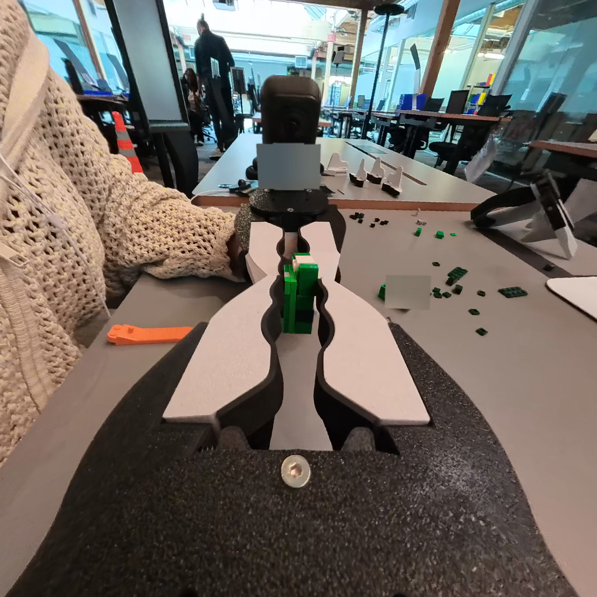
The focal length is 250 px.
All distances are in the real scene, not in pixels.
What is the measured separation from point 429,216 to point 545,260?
21.7 centimetres

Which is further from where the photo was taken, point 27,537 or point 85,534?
point 27,537

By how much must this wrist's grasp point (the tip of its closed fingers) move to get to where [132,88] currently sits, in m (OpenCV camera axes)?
(-0.334, -0.413, 0.362)

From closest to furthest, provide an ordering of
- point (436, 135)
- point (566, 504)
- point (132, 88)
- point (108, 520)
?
point (108, 520), point (566, 504), point (132, 88), point (436, 135)

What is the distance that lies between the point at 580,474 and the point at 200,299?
341mm

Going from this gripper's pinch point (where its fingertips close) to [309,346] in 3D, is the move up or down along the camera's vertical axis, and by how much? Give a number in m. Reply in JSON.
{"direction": "down", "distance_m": 0.056}

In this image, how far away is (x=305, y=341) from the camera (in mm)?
244

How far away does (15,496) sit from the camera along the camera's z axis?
0.14 meters

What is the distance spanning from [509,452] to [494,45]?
277.36 inches

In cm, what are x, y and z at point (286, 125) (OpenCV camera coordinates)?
(-0.9, -13.3, 19.3)

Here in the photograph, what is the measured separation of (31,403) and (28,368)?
2.8 centimetres

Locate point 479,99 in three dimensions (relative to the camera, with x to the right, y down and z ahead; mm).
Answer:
(3150, -3447, 4349)

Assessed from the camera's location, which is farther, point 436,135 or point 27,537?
point 436,135

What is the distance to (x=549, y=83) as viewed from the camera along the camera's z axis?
3.67 meters

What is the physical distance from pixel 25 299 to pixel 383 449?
0.752 feet

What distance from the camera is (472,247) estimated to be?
1.416 ft

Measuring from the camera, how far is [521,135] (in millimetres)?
4126

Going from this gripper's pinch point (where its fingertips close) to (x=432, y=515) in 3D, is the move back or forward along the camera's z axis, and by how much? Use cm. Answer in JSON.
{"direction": "back", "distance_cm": 9.9}

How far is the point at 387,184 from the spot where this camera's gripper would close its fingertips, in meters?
0.57

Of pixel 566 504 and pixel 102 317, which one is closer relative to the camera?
pixel 566 504

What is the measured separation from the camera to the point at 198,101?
3.31 metres

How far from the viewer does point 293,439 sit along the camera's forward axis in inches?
6.81

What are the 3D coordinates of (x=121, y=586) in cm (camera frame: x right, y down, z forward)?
(-2.6, 4.2, 3.7)

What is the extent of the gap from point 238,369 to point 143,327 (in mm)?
218

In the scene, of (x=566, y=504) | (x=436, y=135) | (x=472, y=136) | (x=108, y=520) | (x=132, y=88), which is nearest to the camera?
(x=108, y=520)

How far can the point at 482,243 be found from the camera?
1.469ft

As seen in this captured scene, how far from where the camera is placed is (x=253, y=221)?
0.21 m
